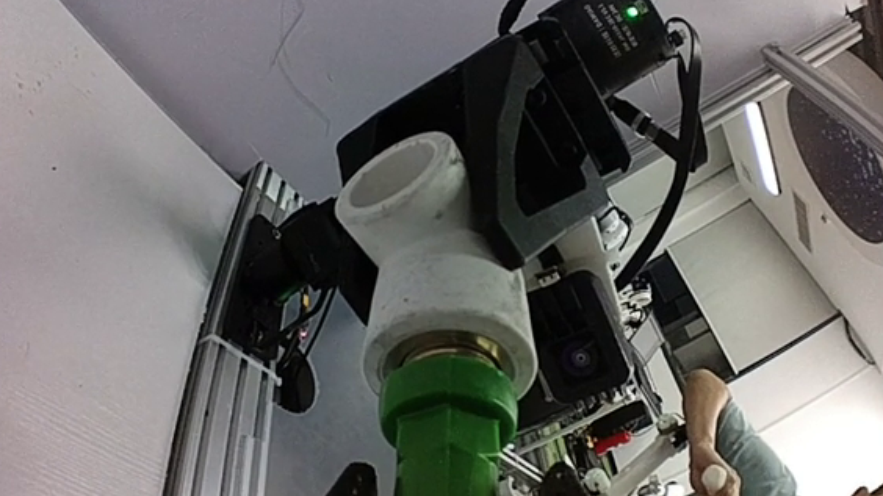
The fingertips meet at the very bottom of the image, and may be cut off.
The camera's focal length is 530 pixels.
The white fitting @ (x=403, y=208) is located 61 millimeters from the end effector's fingertips.
